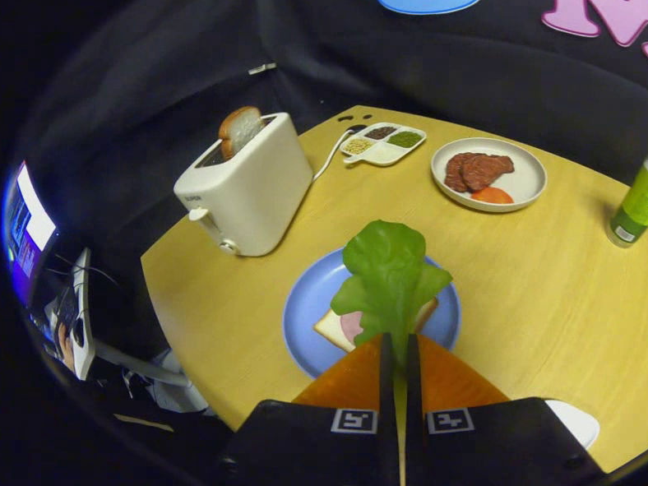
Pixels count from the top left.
> What is the distance between the white toaster at 248,187 and the divided condiment tray at 381,144, measured point to point? [mm]
315
> What depth would a depth sensor at the camera report for the spot at 330,419? [mm]
68
> Could you work out the distance between the blue plate at 302,313 and the round wooden table at 569,296? [mm]
328
> Work out how far the white toaster at 248,187 is from the camera's viewpoint. [mm]
346
> Give the depth of the spot at 349,327 relative to the camera. [mm]
267
> Determine whether the blue plate at 302,313 is positioned farther from the camera than the divided condiment tray at 381,144. Yes or no?
No.
> depth of the round wooden table at 569,296
[mm]
219
